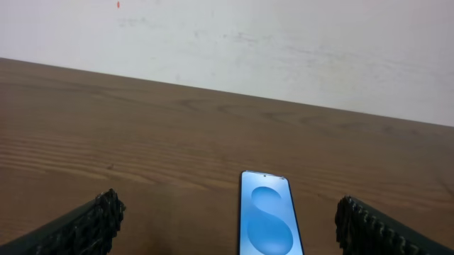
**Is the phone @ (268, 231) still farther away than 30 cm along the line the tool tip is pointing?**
no

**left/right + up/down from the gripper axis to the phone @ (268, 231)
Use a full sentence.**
To line the gripper up with the phone @ (268, 231) in its own frame, it should move 4.8 cm right and 15.7 cm down.

